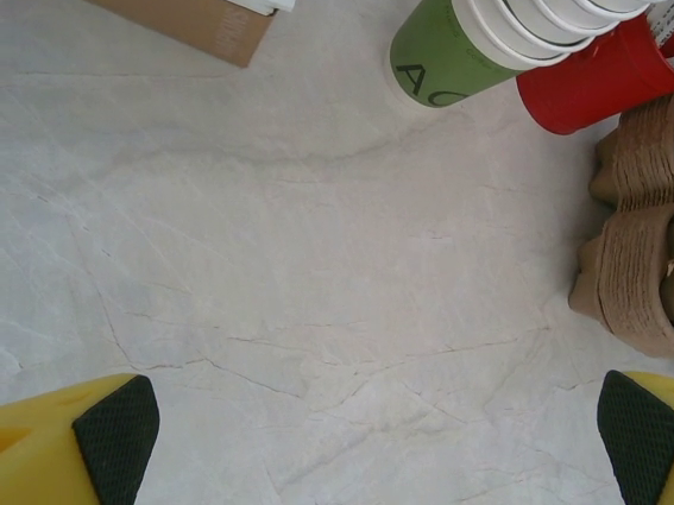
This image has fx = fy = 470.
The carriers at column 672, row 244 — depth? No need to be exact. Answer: Looks like 32 cm.
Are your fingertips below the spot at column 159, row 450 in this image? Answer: No.
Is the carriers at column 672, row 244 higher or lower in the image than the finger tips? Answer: The carriers at column 672, row 244 is higher in the image.
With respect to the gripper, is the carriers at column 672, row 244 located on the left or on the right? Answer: Right, I think.
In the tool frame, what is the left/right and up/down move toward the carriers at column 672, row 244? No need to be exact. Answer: Move 20 cm right and 8 cm down.
